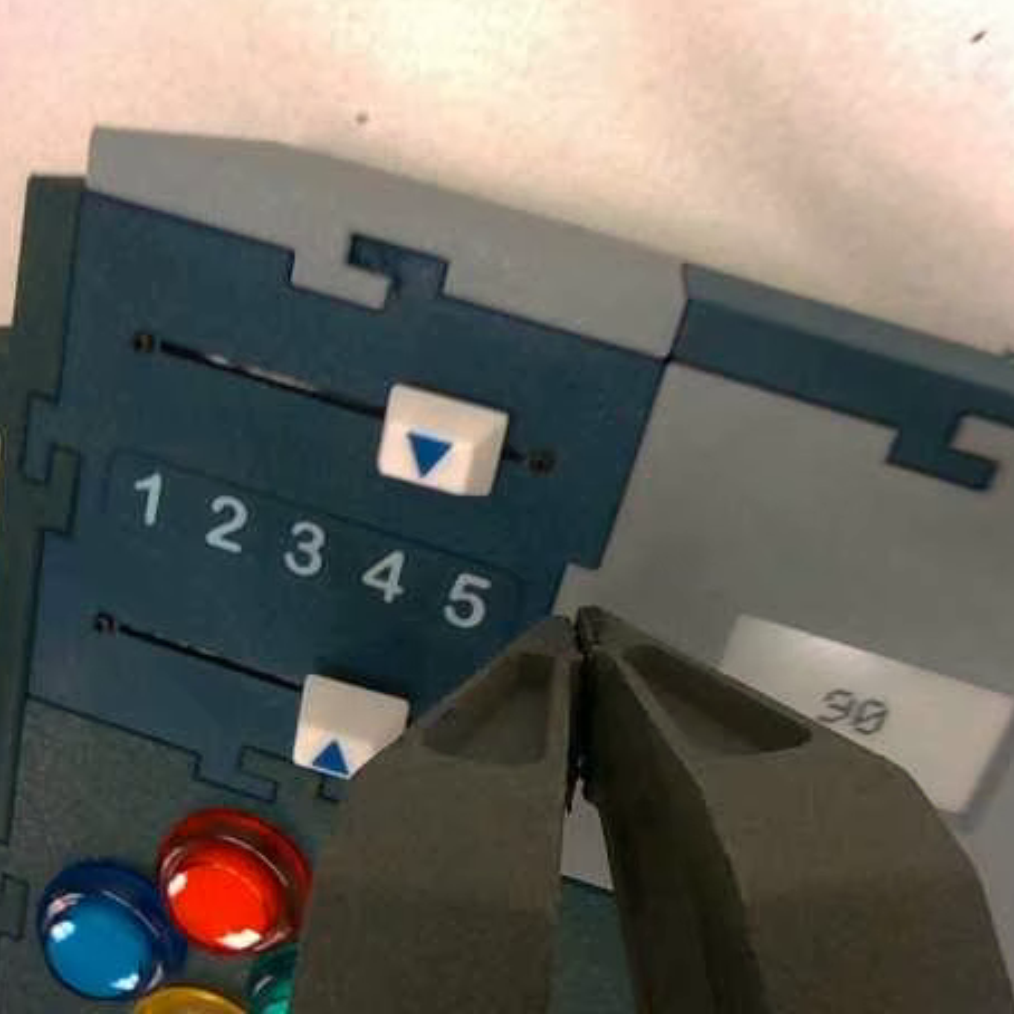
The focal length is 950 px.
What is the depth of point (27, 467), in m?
0.172
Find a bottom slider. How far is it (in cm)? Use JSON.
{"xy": [349, 729], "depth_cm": 16.2}
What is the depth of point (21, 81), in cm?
24.3
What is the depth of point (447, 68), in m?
0.226
